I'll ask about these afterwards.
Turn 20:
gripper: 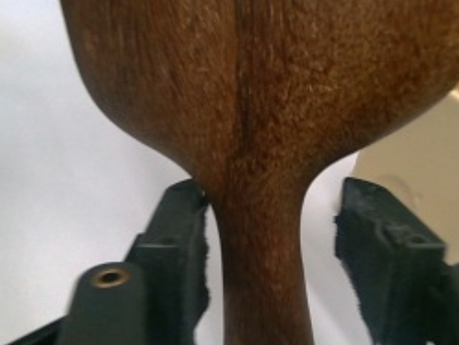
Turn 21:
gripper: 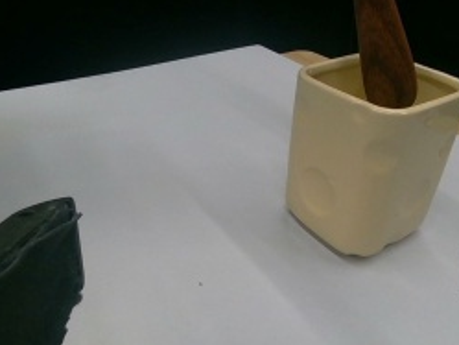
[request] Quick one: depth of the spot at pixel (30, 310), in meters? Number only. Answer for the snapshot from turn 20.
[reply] 0.180
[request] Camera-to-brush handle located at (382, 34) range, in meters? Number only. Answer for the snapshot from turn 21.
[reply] 0.228
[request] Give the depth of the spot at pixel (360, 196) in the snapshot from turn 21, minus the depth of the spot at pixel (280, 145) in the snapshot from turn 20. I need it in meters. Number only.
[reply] 0.151
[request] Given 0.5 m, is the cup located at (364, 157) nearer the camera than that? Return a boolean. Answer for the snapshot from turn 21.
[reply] true
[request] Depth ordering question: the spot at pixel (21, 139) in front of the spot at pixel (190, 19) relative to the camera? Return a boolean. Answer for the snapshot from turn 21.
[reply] true
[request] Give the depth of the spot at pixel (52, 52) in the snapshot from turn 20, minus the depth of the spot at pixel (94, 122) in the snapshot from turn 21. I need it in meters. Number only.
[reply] -0.081
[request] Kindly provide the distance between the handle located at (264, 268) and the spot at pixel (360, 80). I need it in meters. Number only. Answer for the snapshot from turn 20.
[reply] 0.043
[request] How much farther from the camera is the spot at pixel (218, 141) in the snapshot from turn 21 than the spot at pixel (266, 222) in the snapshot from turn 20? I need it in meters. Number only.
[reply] 0.314
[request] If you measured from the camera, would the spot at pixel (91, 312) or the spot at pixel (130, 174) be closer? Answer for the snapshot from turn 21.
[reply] spot at pixel (91, 312)
